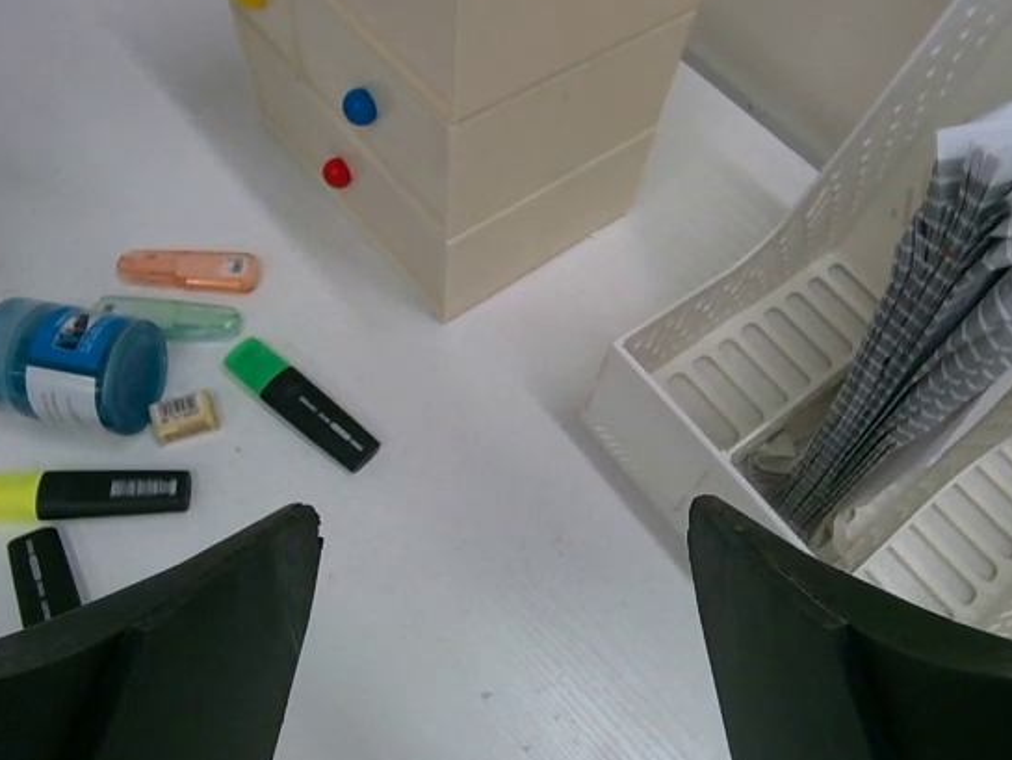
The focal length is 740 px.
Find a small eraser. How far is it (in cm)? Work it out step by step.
Location: (177, 417)
Edges: (153, 425), (214, 408)
Apparent size = sqrt((214 - 153)^2 + (425 - 408)^2) = 63 px
Actual size: about 3.4 cm
Depth = focal length * actual size / apparent size = 740 * 3.4 / 63 = 39.9 cm
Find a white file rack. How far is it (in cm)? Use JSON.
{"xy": [1001, 541], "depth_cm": 45.0}
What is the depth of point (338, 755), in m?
0.357
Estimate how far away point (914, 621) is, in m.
0.083
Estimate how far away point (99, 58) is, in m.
0.542
